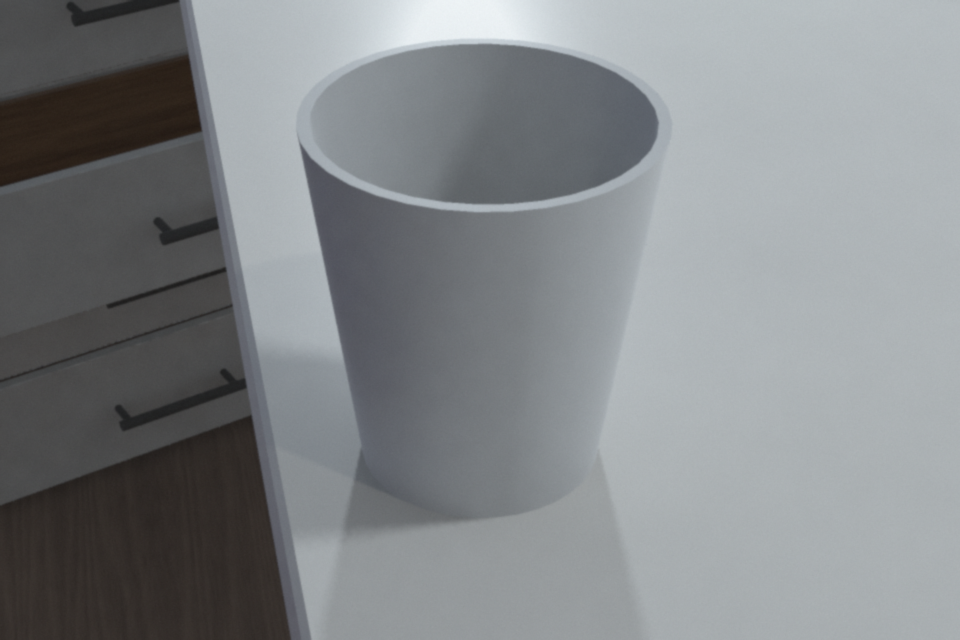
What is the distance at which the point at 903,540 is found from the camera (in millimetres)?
434

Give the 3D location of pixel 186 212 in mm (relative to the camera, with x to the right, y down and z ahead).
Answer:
(-251, -92, 1592)

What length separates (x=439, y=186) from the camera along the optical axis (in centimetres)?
46.0

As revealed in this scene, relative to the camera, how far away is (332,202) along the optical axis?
0.397 metres

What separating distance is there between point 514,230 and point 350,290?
0.047 meters

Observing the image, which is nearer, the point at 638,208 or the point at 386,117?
the point at 638,208

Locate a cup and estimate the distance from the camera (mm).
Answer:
(488,288), 392 mm

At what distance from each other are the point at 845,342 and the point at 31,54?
1.225m

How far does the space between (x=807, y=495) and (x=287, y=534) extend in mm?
125

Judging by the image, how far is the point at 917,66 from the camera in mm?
647

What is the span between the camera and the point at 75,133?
172.3 centimetres

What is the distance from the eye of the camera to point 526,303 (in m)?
0.397

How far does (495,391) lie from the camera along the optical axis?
1.352ft

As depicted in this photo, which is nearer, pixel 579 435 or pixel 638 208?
pixel 638 208

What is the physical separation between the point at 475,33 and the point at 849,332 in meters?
0.217

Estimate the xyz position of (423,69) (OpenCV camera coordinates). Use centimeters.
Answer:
(-1.4, -6.0, 44.6)

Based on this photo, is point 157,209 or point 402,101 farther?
point 157,209

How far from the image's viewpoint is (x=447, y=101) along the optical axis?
45.1cm
